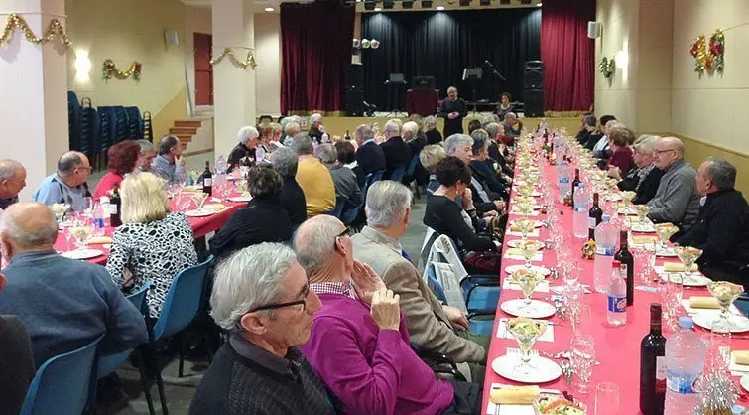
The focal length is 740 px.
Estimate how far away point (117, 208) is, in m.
5.05
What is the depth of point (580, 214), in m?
4.77
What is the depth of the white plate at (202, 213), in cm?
571.1
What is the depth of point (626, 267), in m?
3.12
